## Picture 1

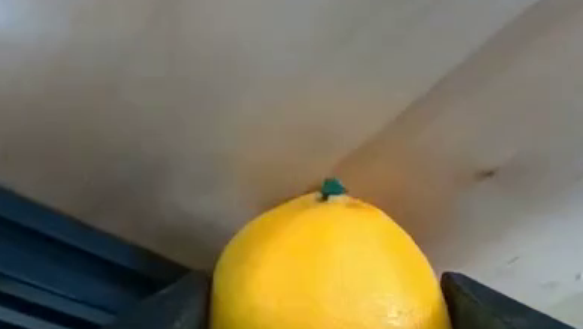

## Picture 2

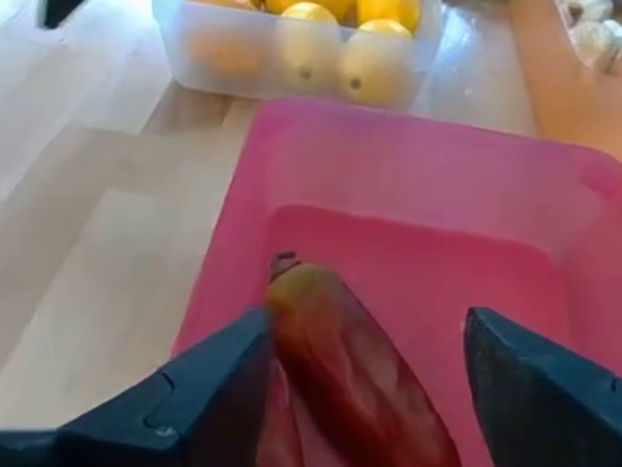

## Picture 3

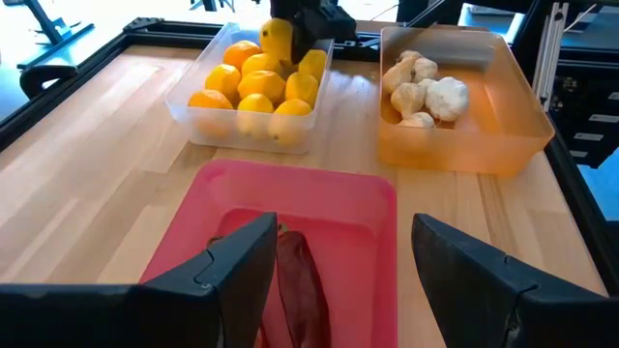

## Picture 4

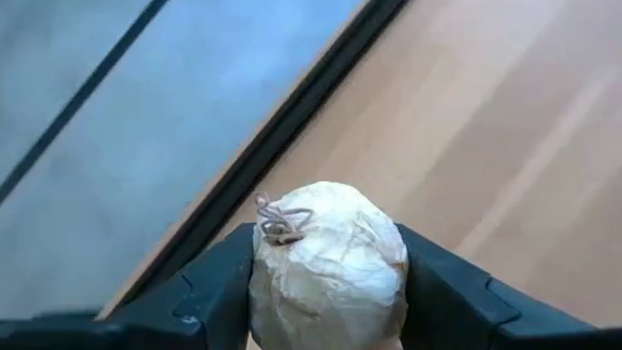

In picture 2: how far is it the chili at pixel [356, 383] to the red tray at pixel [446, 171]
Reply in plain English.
approx 131 millimetres
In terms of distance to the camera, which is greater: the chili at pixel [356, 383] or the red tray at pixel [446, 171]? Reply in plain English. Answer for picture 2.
The red tray, I'd say.
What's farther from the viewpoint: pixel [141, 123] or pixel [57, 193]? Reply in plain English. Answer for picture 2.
Pixel [141, 123], by depth.
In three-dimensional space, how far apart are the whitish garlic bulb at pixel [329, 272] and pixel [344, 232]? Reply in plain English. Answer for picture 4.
Just about 10 millimetres.
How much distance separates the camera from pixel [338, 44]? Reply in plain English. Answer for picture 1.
Around 95 millimetres.
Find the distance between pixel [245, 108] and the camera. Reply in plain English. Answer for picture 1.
Pixel [245, 108] sits about 105 millimetres away.
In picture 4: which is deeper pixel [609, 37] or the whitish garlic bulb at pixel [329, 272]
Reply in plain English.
Pixel [609, 37] is the farther one.
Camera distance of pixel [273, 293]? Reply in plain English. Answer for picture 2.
Maybe 235 millimetres.
